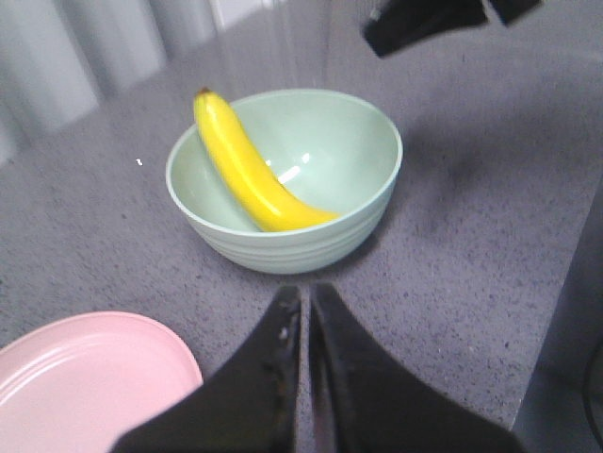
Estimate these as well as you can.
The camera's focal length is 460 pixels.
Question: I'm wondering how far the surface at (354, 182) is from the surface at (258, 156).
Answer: 3.8 in

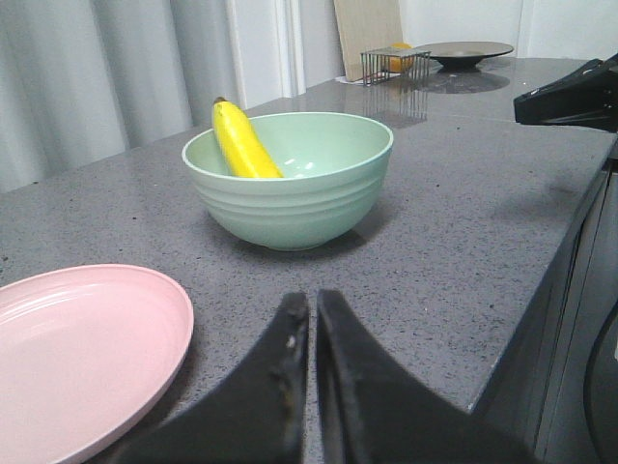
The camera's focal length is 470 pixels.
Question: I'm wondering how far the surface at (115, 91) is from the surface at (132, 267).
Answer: 18.0 in

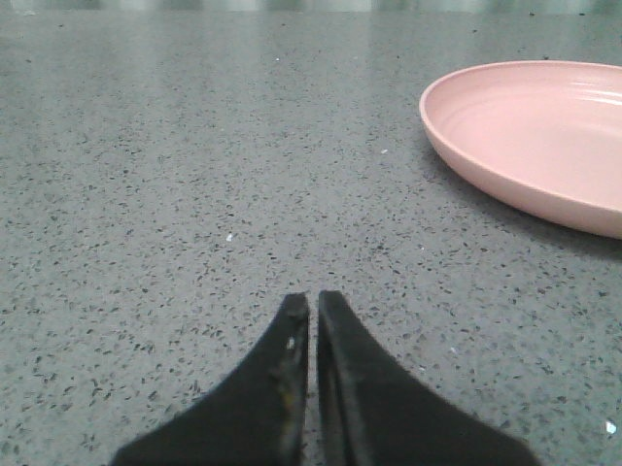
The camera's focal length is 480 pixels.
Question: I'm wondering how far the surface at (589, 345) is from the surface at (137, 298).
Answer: 6.6 in

